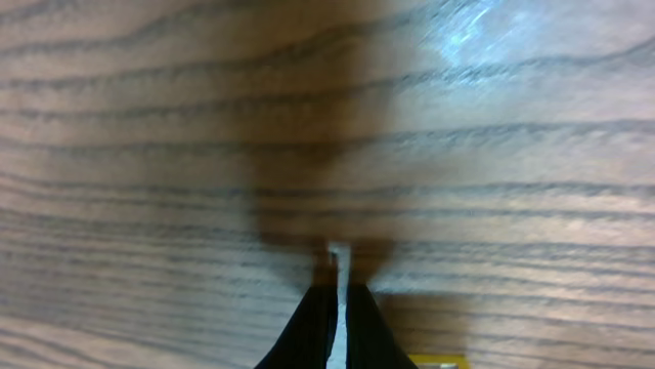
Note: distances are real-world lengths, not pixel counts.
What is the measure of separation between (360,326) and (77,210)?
0.273 feet

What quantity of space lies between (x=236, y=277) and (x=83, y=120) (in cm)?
5.7

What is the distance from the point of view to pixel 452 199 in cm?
8.5

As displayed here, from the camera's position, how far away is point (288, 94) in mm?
78

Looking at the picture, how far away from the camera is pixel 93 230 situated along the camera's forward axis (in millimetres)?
94

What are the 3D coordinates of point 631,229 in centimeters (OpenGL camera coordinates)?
(7.8, -1.1, -8.5)

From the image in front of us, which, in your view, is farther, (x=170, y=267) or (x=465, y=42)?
(x=170, y=267)

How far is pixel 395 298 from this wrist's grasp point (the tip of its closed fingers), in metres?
0.021

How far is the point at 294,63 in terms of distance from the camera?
0.075 metres

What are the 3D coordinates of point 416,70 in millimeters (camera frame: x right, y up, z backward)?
(20, 26, -74)

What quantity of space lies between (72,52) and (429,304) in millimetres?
113

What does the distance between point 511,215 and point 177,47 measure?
0.091m

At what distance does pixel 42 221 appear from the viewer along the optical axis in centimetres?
9.4

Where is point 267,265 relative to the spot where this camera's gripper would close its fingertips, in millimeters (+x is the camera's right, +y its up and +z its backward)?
(-16, 11, 0)

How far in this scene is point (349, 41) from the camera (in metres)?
0.073

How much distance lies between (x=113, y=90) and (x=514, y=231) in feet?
0.350

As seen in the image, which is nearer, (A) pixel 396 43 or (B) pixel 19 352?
(A) pixel 396 43

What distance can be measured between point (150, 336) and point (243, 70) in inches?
3.56

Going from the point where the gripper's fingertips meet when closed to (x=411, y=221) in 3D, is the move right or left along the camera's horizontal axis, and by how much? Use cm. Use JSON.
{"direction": "right", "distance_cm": 2.3}

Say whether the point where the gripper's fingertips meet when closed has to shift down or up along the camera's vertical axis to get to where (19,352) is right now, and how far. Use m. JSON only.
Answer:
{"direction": "down", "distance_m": 0.023}

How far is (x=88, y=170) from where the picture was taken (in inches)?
3.44

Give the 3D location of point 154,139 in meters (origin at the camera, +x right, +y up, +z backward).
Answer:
(-0.044, 0.011, -0.083)

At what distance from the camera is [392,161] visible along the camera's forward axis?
8.2 centimetres

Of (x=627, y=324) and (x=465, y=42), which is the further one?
(x=627, y=324)

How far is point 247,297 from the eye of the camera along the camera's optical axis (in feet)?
0.326
